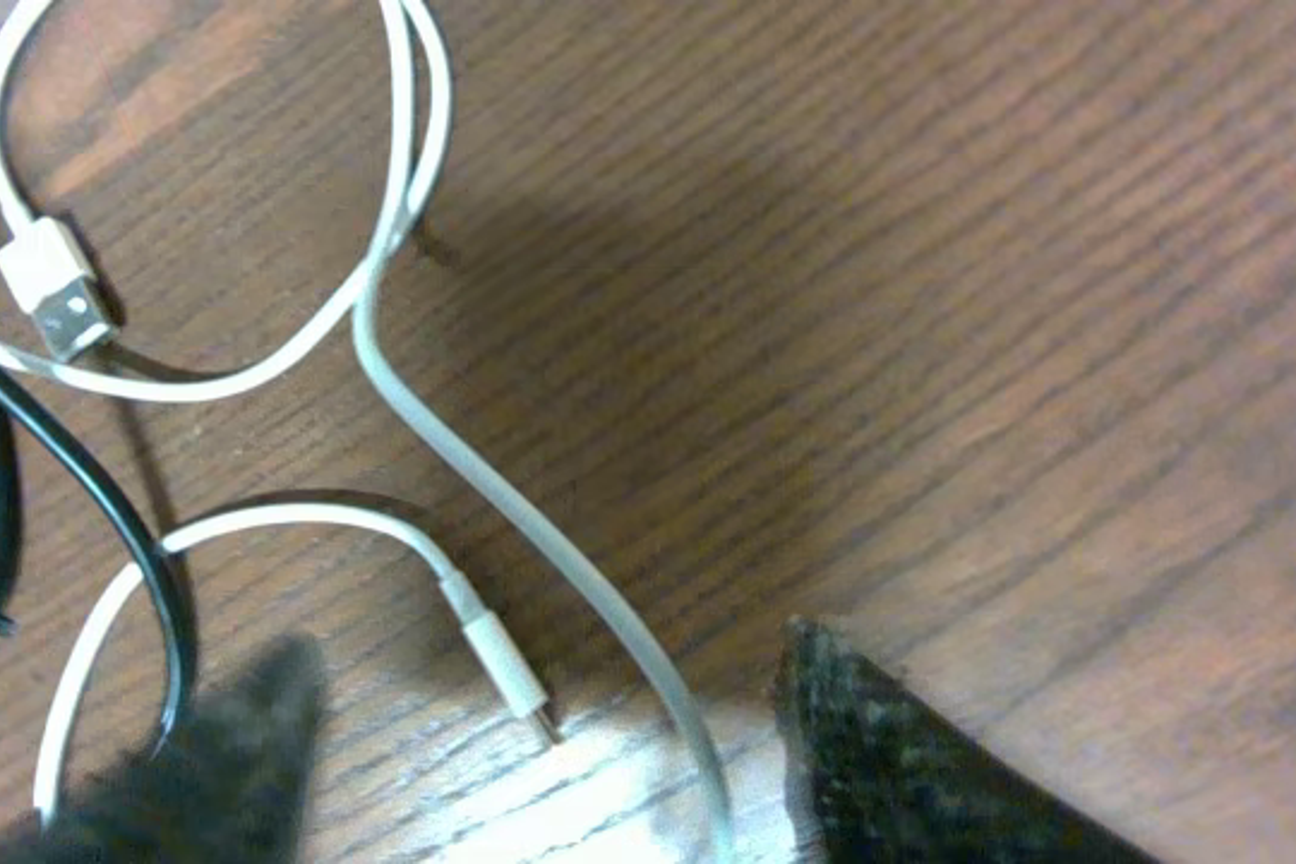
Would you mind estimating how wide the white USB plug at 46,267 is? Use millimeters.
16 mm

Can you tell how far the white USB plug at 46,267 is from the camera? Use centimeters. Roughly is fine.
15 cm

